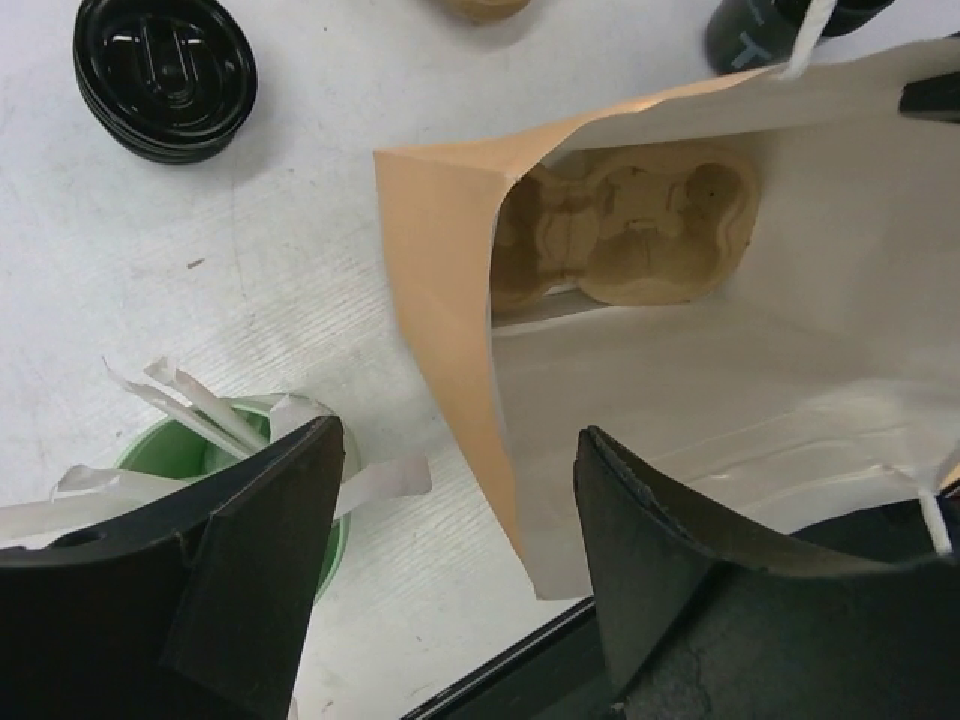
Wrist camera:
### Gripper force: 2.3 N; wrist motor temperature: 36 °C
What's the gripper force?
The gripper force is 2.3 N.

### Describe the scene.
An open paper bag with white string handles lies on a pale, worn surface, with a brown molded cup carrier inside it. To the left are some black lids and a green container holding paper-wrapped straws. Dark gripper fingers reach in from the bottom of the view.

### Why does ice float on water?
Ice is less dense than liquid water, so it floats.

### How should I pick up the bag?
Grip it gently by its handles or a folded edge so the paper doesn't tear.

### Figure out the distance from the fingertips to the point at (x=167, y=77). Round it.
31 cm

